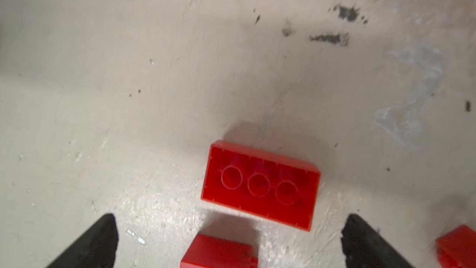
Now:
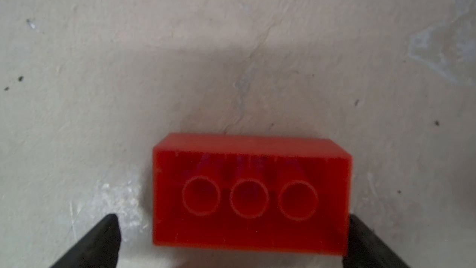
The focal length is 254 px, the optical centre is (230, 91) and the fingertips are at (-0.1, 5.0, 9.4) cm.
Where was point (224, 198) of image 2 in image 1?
[244, 181]
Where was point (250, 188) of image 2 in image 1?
[260, 179]
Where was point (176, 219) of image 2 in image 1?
[215, 188]
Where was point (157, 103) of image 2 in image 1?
[213, 120]
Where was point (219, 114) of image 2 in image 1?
[249, 135]
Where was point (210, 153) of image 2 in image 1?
[240, 154]
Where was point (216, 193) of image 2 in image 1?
[240, 178]
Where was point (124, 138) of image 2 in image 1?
[190, 138]
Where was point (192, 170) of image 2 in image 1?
[229, 162]
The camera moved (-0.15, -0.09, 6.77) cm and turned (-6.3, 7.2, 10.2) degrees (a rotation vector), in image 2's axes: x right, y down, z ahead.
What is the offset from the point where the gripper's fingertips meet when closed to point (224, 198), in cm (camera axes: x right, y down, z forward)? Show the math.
Match in image 1: (244, 181)
Lens distortion: small
Without the rotation = (244, 181) rotated by (6.3, -7.2, -10.2) degrees = (225, 150)
Parallax in y = 150 − 198 = -48 px
Pixels from centre = 150 − 91 = 59 px
Depth = (focal length × move down − pixels from centre × move ahead) ÷ parallax = (254 × (-0.09) − 59 × 6.77) ÷ (-48) = (-22.86 − 399.43) ÷ (-48) = -422.29 ÷ (-48) = 8.8 cm
Right of the camera ≈ -0.2 cm
Down from the camera ≈ 3.4 cm
From the fingertips = (right, down, depth) − fingertips = (-0.2, 3.4, 8.8) − (-0.1, 5.0, 9.4) = (-0.1, -1.6, -0.6) cm
Between the fingers? maybe
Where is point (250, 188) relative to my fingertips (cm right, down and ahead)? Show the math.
Match in image 1: (260, 179)
Lens distortion: small
Without the rotation = (260, 179) rotated by (6.3, -7.2, -10.2) degrees = (240, 145)
Parallax in y = 145 − 188 = -43 px
Pixels from centre = 145 − 91 = 54 px
Depth = (focal length × move down − pixels from centre × move ahead) ÷ parallax = (254 × (-0.09) − 54 × 6.77) ÷ (-43) = (-22.86 − 365.58) ÷ (-43) = -388.44 ÷ (-43) = 9.0 cm
Right of the camera ≈ 0.7 cm
Down from the camera ≈ 3.2 cm
From the fingertips = (right, down, depth) − fingertips = (0.7, 3.2, 9.0) − (-0.1, 5.0, 9.4) = (0.8, -1.8, -0.4) cm
Between the fingers? maybe
